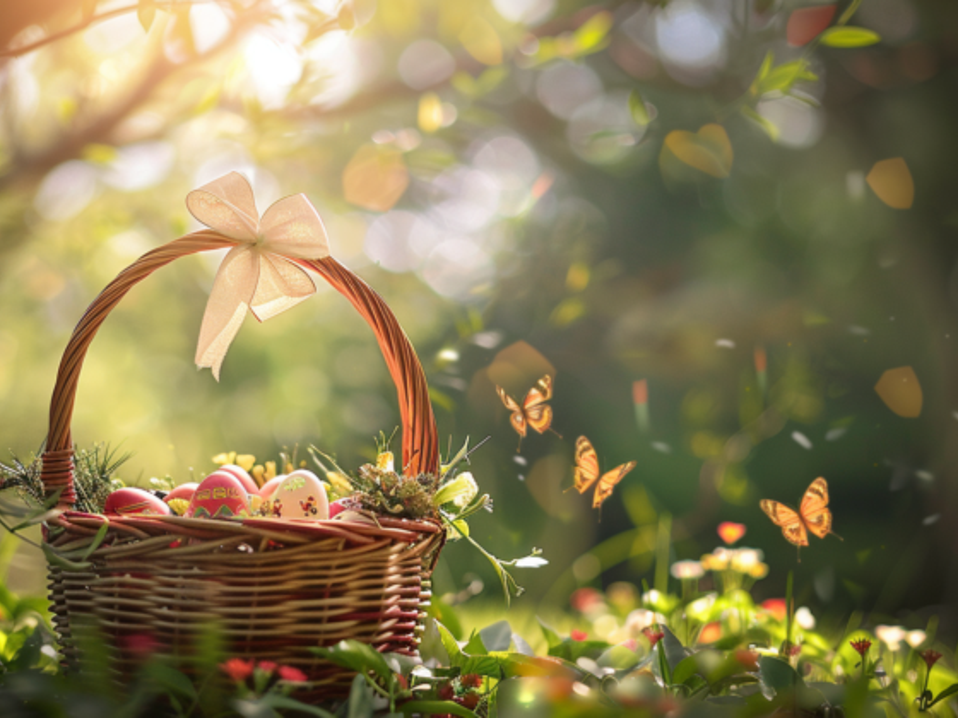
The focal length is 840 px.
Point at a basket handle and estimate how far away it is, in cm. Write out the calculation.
Position in the image: (206, 243)
Endpoints: (62, 366), (414, 356)
Span in pixels = √((414 - 62)² + (366 - 356)²) = 352 px
Physical span ≈ 27.4 cm
Distance from the camera = focal length · physical span / span in pixels = 840 · 27.4 / 352 = 65.4 cm
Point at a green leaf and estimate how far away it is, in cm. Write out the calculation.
Position in the image: (356, 659)
Endpoints: (310, 648), (389, 669)
Span in pixels = √((389 - 310)² + (669 - 648)²) = 82 px
Physical span ≈ 5.0 cm
Distance from the camera = focal length · physical span / span in pixels = 840 · 5.0 / 82 = 51.2 cm
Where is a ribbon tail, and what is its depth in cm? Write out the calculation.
Position in the image: (226, 306)
Endpoints: (202, 368), (248, 247)
Span in pixels = √((248 - 202)² + (368 - 247)²) = 129 px
Physical span ≈ 10.4 cm
Distance from the camera = focal length · physical span / span in pixels = 840 · 10.4 / 129 = 67.7 cm
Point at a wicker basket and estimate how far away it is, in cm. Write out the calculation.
Position in the image: (243, 556)
Endpoints: (52, 535), (442, 539)
Span in pixels = √((442 - 52)² + (539 - 535)²) = 390 px
Physical span ≈ 25.6 cm
Distance from the camera = focal length · physical span / span in pixels = 840 · 25.6 / 390 = 55.1 cm
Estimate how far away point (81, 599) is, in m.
0.569
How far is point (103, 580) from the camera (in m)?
0.548
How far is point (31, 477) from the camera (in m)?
0.601
